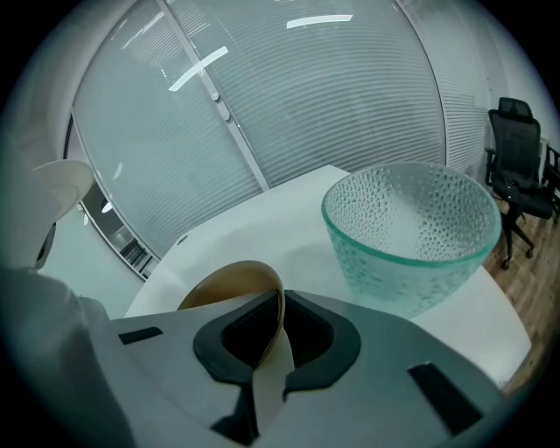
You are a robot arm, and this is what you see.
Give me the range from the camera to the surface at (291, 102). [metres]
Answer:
0.404 metres.
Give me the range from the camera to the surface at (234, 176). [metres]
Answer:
0.569 metres.
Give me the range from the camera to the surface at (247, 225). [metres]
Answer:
0.332 metres.
